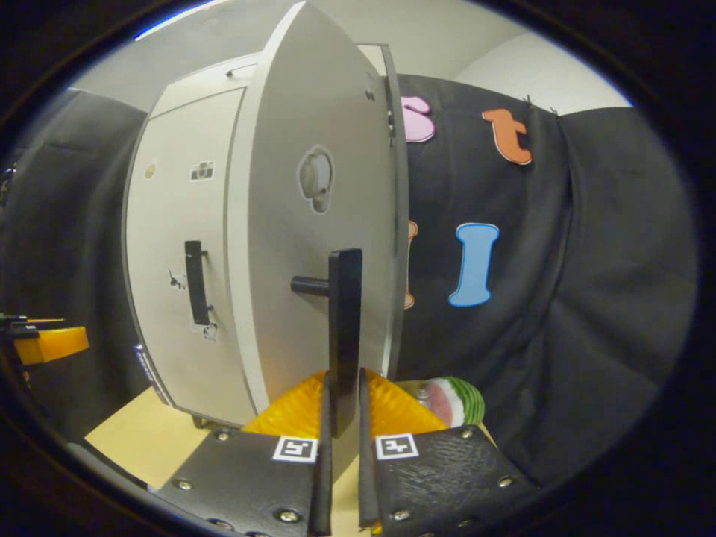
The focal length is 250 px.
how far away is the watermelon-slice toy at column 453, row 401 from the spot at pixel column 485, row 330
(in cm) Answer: My estimate is 18.2 cm.
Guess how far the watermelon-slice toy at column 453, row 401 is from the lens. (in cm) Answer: Depth: 29.1 cm.
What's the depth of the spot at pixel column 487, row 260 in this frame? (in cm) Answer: Roughly 37.6 cm.
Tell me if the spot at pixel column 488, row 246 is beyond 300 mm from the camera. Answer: Yes.
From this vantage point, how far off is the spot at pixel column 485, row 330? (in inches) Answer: Looks like 16.1 in.
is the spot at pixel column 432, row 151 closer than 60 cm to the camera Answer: Yes.
